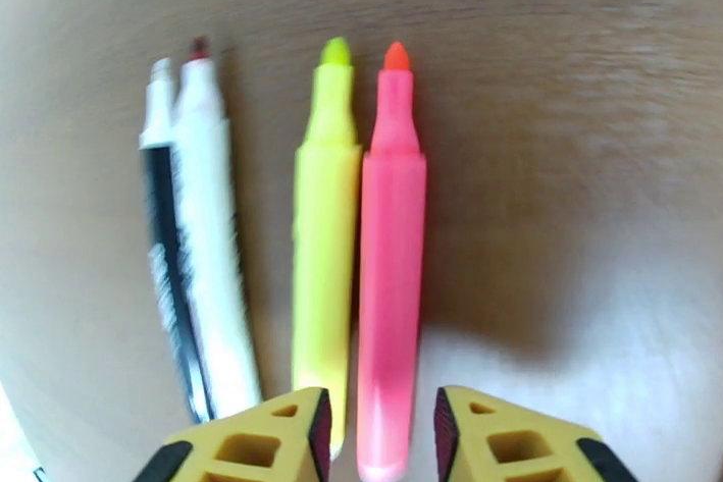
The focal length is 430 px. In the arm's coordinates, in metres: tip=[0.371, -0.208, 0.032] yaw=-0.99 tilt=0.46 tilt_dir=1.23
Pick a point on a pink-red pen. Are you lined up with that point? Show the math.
Pink-red pen: at (392, 216)
Spot straight below the gripper: (410, 374)
Gap right in the picture ~ -0.006 m
Gap up in the picture ~ 0.041 m
Picture right, in the arm's axes = (cos(yaw), sin(yaw)) = (cos(-0.99), sin(-0.99)) = (0.549, -0.836)
Picture up, in the arm's axes = (-sin(yaw), cos(yaw)) = (0.836, 0.549)
Move = gap right * picture right + gap up * picture up = -0.006 * (0.549, -0.836) + 0.041 * (0.836, 0.549) = (0.031, 0.028) m
Goal = tip + move = (0.371, -0.208) + (0.031, 0.028) = (0.402, -0.180) m
Distance to move = sqrt(0.031**2 + 0.028**2) = 0.042 m
Lined up (within 0.02 m)? 0.042 >= 0.02, so no
